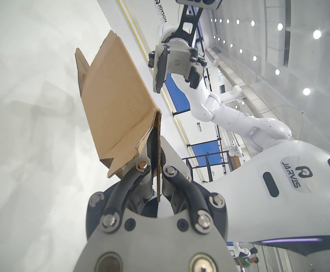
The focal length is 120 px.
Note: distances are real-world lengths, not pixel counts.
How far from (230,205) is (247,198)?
5.3 centimetres

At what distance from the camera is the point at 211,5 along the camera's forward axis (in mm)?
166

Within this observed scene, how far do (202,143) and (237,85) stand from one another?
10.822 ft

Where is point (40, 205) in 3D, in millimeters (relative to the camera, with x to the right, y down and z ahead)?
(-188, 108, 182)

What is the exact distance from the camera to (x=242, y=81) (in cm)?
507.7

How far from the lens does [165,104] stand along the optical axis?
3207 mm

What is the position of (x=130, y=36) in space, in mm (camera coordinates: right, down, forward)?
(-495, -1865, 2174)

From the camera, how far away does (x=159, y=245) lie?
0.164 feet

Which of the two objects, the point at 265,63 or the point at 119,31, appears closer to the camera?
the point at 119,31

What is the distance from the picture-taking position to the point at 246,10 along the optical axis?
3.770 meters

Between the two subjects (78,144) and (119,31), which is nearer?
(78,144)

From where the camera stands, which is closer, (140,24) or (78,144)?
(78,144)

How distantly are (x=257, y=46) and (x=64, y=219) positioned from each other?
6358 millimetres

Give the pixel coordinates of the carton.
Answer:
(116, 103)

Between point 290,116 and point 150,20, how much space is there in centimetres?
486.4

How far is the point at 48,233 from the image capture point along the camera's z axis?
0.592ft

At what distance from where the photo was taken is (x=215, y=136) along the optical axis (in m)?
3.685

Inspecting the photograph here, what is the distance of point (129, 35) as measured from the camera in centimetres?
214.4
